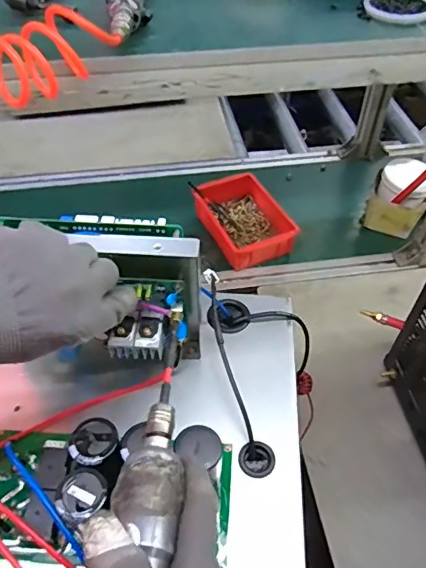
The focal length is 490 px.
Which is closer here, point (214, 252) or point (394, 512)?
point (394, 512)

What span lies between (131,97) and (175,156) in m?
0.554

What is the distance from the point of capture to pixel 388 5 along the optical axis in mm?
656

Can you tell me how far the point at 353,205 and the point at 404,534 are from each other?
0.668m

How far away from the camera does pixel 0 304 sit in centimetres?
28.6

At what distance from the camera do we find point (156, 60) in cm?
58.8

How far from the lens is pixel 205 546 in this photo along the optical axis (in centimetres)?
26.1

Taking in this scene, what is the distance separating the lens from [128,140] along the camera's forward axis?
119.8 cm

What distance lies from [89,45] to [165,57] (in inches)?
4.99

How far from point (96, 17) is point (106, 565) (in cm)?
72.6

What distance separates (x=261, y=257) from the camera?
2.935ft

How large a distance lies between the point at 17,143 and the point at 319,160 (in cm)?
70.2

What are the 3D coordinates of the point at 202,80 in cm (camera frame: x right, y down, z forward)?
(-1.3, -25.5, 61.9)

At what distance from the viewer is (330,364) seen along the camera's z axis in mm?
751

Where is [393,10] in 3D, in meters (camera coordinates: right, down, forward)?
(0.237, -0.359, 0.648)

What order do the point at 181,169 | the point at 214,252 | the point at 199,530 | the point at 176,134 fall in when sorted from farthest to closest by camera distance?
the point at 176,134
the point at 181,169
the point at 214,252
the point at 199,530

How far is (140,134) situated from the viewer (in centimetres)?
121.1

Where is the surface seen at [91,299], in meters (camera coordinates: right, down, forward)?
(-0.076, 0.009, 0.306)

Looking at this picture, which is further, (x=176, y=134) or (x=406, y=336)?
(x=176, y=134)

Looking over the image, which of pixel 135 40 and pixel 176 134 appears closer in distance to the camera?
pixel 135 40

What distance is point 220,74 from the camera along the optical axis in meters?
0.618

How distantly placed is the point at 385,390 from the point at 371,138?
1.971 feet

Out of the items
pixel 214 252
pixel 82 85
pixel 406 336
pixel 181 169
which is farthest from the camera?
pixel 181 169
